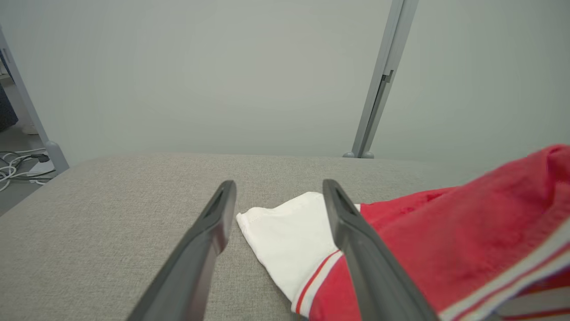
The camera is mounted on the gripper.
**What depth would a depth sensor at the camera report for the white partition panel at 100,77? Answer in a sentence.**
The camera's distance to the white partition panel at 100,77 comes out to 0.572 m.

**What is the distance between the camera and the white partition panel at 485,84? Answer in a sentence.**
Seen from the camera, the white partition panel at 485,84 lies at a depth of 0.640 m.

